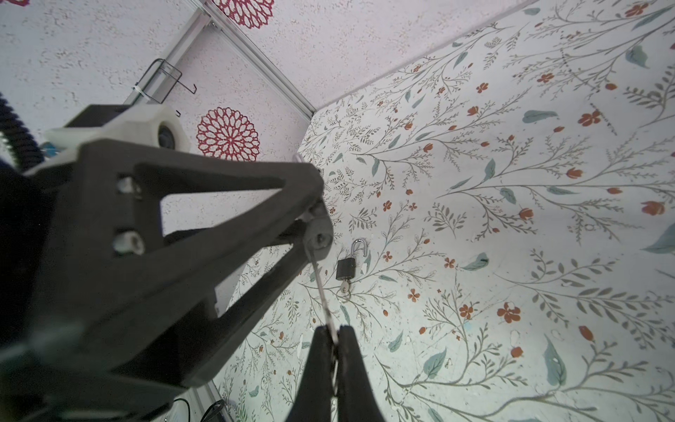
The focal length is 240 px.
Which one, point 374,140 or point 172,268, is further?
point 374,140

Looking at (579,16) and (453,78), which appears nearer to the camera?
(579,16)

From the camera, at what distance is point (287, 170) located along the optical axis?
9.8 cm

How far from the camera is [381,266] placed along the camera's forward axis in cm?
33.1

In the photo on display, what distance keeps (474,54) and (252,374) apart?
0.634 metres

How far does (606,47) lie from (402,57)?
365 millimetres

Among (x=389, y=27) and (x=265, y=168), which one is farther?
(x=389, y=27)

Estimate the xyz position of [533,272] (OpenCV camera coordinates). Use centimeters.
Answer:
(18.1, 5.8, 21.5)

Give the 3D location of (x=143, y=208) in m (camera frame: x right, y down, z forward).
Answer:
(-0.061, 0.001, 0.075)

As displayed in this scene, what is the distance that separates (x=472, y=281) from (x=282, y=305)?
32.8 centimetres

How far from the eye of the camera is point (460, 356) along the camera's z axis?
224 millimetres

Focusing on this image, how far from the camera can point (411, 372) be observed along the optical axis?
0.803 ft

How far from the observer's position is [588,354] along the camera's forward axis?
17.3 centimetres

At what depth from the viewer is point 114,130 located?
0.119m

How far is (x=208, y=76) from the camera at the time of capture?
633 mm

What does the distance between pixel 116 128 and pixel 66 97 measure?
561mm

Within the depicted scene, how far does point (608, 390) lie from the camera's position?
160 millimetres

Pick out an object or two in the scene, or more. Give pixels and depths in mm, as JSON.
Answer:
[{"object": "key", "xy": [345, 286], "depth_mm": 351}]
